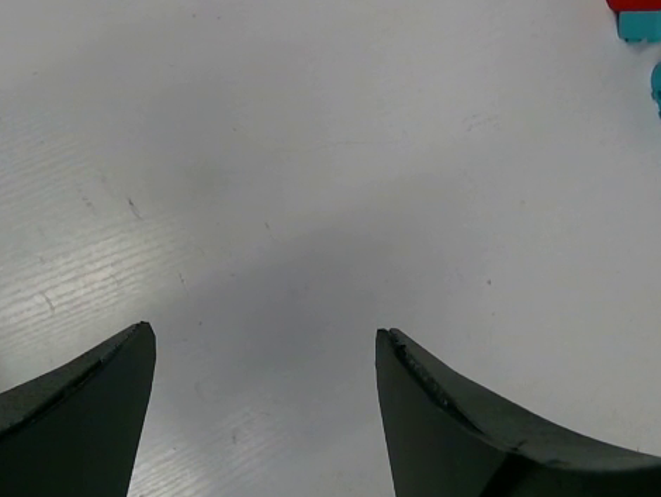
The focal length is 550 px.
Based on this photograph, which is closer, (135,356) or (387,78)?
(135,356)

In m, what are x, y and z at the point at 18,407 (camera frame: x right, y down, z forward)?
(-0.050, 0.026, 0.083)

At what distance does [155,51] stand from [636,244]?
0.376 metres

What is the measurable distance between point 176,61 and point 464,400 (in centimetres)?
31.4

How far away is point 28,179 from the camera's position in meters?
0.316

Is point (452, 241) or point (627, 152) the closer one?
point (452, 241)

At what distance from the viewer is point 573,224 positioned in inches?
16.62

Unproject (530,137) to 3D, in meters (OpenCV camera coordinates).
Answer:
(0.145, -0.080, 0.416)

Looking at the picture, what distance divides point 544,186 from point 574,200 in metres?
0.027

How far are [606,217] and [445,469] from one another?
395 mm

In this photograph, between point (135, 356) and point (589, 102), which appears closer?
point (135, 356)

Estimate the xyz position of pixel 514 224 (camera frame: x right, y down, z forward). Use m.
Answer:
(0.131, -0.017, 0.408)

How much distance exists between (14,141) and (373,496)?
1.053 feet

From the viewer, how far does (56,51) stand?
0.325 meters

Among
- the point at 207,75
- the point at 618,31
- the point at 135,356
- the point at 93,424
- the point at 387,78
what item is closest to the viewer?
the point at 93,424

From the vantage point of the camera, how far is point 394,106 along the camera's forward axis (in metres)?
0.387

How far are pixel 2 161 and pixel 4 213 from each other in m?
0.031

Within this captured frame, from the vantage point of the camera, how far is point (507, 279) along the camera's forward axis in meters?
0.404

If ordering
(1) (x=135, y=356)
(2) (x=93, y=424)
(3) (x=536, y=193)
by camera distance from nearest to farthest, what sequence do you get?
(2) (x=93, y=424), (1) (x=135, y=356), (3) (x=536, y=193)

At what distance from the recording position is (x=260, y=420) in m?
0.347

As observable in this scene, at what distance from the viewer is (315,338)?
0.361 meters

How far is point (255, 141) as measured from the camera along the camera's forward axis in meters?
0.357

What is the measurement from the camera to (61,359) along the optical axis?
1.034 feet
